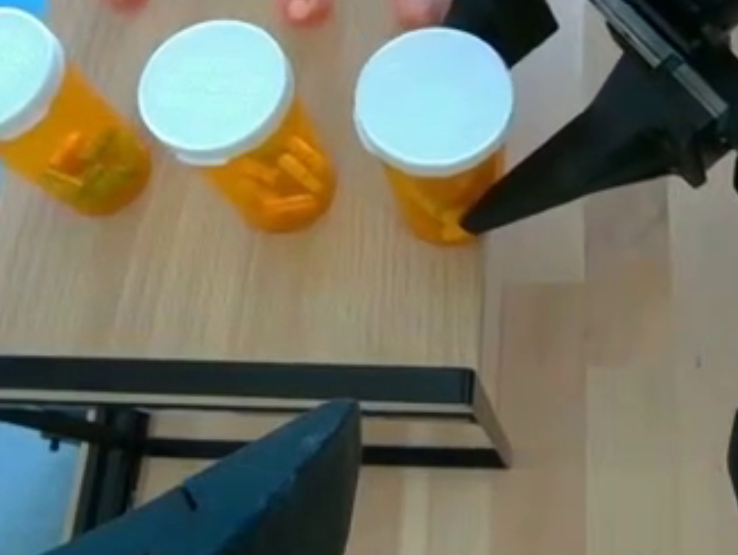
Q1. need to line the fingers up with the yellowish bottle at (1, 91), which way, left or right? Format: JSON
A1. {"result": "left"}

Q2. Still short of the yellowish bottle at (1, 91) after the jaws advance 20 cm straight ahead? Format: JSON
A2. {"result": false}

Q3. Find the gripper-frame vertical offset from the pointing axis to the yellowish bottle at (1, 91). [centimeters] Format: JSON Positive means up.
A3. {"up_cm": 4.2}

